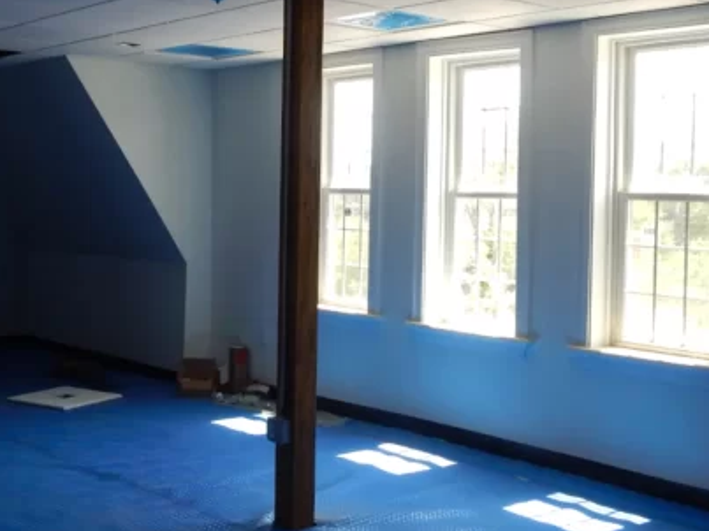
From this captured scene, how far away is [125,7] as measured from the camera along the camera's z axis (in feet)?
19.9

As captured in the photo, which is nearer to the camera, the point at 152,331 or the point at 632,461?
the point at 632,461

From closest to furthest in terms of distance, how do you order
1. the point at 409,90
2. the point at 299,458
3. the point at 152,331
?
the point at 299,458, the point at 409,90, the point at 152,331

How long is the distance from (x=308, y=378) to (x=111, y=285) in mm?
5260

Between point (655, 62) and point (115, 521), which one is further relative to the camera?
point (655, 62)

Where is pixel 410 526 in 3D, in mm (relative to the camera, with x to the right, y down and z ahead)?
(276, 1337, 5633)

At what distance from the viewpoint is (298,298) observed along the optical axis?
5373mm

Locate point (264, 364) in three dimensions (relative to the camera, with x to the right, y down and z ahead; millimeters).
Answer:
(-768, 838, 9059)

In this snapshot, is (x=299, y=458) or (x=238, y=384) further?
(x=238, y=384)

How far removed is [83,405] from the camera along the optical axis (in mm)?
8313

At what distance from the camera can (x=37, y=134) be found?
30.8 ft

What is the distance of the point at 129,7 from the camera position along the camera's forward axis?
6063 mm

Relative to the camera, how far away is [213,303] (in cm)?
950

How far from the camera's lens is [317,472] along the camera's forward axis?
662 centimetres

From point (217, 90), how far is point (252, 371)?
2.48 m

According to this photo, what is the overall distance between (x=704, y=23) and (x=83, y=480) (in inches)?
173

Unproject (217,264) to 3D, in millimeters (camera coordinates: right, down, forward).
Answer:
(-1225, -8, 9435)

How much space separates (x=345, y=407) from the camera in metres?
8.28

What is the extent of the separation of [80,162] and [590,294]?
4.82 metres

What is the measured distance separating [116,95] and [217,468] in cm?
345

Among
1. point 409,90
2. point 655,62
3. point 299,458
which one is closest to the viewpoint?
point 299,458

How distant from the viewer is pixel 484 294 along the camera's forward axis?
7577mm

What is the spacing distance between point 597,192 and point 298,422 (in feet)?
8.21
